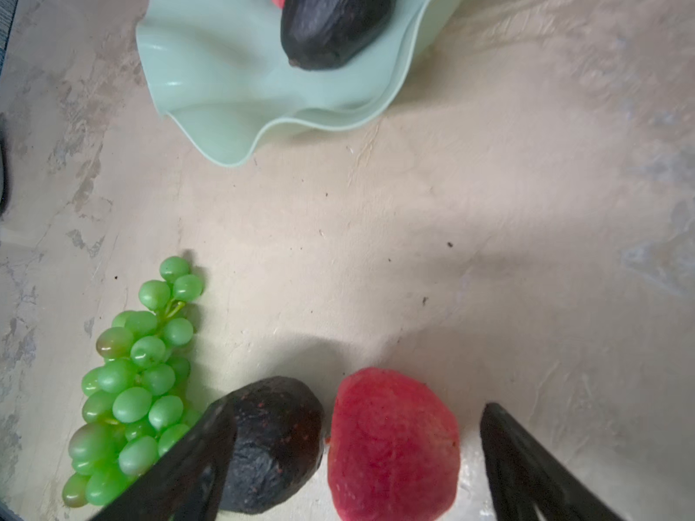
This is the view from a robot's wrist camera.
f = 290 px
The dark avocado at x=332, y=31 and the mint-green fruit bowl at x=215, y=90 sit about 0.09 meters from each other.
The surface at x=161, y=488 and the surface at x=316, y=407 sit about 0.10 meters from each other.
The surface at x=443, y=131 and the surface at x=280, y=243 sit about 0.12 meters from each other.
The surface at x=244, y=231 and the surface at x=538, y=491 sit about 0.21 meters from each other.
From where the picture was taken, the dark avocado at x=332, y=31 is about 0.16 meters away.
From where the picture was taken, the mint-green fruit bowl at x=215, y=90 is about 0.20 meters away.
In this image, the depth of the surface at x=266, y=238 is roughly 0.21 meters.
